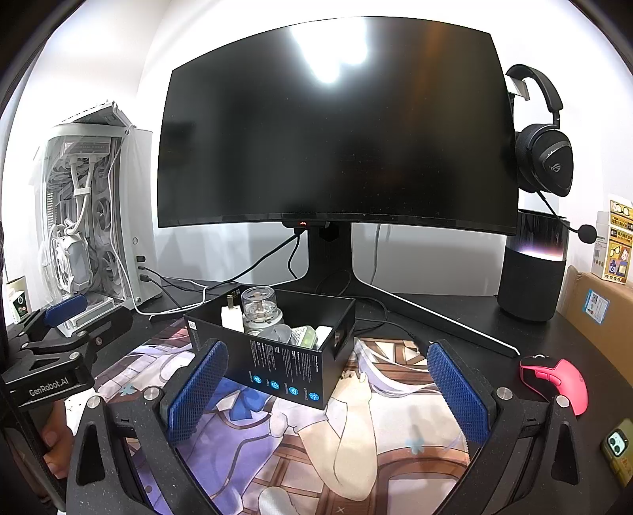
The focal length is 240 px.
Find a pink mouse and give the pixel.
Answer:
(554,382)

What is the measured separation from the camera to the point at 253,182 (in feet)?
1.06

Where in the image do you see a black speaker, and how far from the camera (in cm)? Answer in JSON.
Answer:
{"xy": [532, 273], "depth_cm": 30.9}

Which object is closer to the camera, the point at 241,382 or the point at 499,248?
the point at 241,382

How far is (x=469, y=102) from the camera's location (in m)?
0.23

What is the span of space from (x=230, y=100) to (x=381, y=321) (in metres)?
0.44

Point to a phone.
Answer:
[619,443]

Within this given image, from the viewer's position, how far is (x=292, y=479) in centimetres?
13.5

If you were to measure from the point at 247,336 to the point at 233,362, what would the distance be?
0.162 feet

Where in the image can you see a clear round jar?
(259, 307)

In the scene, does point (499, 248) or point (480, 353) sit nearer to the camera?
point (480, 353)

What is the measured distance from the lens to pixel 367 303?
0.46 m

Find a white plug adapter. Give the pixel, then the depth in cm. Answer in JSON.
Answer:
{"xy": [232, 317], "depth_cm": 24.7}

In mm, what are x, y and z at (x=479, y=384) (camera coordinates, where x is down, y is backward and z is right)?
(39, -68, 54)

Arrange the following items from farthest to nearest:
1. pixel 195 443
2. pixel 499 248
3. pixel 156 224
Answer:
pixel 156 224, pixel 499 248, pixel 195 443

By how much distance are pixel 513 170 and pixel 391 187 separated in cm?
18.4

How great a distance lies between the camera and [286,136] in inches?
11.56

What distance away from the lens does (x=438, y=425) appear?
0.18 metres

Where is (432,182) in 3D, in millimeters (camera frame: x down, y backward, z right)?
(-117, -273, 133)

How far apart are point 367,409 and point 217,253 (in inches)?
28.33

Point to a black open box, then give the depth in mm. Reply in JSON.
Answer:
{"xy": [277, 365], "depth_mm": 210}

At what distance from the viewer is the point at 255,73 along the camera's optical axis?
27.0cm

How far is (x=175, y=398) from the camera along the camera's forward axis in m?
0.06
